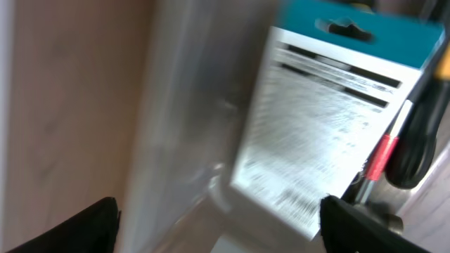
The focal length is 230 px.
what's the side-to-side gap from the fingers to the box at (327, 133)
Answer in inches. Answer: Around 2.4 inches right.
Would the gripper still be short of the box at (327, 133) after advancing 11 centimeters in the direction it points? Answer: no
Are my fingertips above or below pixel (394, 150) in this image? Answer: The fingertips appear below pixel (394, 150) in the image.
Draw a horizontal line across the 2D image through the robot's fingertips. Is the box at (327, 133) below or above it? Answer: The box at (327, 133) appears above the robot's fingertips in the 2D image.
